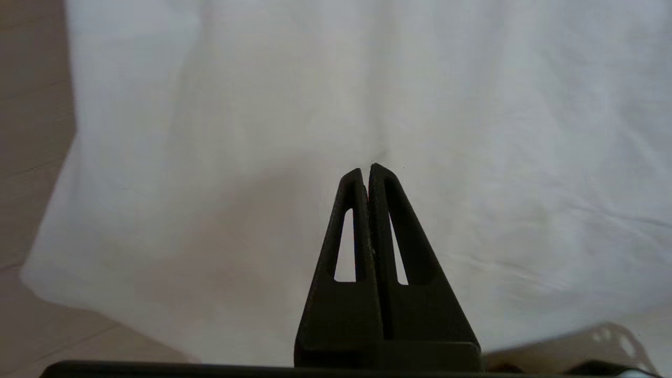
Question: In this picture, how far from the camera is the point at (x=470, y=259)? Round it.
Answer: 20 cm

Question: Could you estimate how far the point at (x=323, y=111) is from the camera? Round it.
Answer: 17 cm

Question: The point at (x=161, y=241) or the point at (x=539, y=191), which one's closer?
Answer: The point at (x=161, y=241)

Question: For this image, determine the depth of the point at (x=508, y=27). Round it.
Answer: 18 cm

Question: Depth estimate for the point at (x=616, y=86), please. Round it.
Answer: 20 cm

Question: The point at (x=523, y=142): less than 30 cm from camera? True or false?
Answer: True

